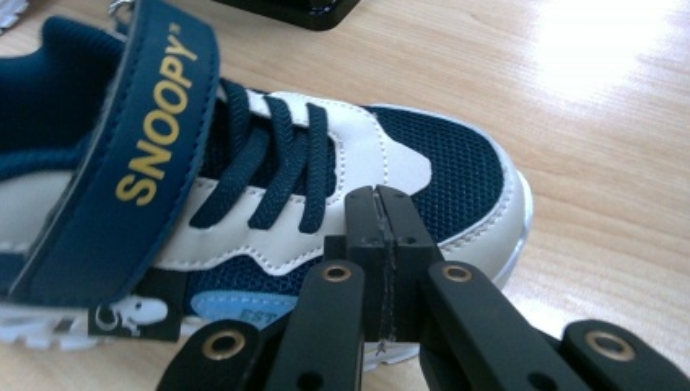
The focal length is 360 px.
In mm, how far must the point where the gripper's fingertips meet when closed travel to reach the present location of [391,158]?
20

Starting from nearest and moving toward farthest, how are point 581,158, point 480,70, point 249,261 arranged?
point 249,261 → point 581,158 → point 480,70

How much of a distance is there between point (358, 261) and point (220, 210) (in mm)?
61

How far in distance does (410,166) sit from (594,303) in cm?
8.9

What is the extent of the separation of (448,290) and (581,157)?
0.455 ft

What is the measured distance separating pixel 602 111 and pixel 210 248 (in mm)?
192

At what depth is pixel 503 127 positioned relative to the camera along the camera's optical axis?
17.6cm

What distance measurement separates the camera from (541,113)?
178 mm

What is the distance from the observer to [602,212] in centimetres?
14.8

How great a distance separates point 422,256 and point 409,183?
38 mm

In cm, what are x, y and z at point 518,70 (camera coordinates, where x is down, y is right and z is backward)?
(-6.8, 9.6, -19.4)

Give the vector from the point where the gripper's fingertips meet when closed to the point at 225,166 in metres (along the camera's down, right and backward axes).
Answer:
(-0.016, -0.050, -0.009)

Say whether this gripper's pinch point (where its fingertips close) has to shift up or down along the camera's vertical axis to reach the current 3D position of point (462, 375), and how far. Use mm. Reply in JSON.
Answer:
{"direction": "down", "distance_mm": 25}

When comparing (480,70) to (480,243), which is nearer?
(480,243)

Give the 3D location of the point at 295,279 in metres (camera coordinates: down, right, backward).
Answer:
(0.023, -0.013, -0.097)

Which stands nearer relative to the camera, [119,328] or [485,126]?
[119,328]

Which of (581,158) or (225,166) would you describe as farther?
(581,158)

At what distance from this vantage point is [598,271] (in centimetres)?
13.7

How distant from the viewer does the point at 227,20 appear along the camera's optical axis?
0.249 metres

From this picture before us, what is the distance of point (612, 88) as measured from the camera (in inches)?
7.13

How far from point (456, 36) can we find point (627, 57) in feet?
0.299

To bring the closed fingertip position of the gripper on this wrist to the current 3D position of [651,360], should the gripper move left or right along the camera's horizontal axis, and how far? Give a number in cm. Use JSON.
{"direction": "right", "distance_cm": 3.5}

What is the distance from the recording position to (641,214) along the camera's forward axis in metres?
0.146

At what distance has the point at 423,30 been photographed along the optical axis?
22.0 centimetres

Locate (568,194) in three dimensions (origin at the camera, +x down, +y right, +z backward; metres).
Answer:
(0.000, 0.098, -0.154)

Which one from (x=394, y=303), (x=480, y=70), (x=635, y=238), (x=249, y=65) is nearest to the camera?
(x=394, y=303)

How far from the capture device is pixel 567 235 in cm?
14.5
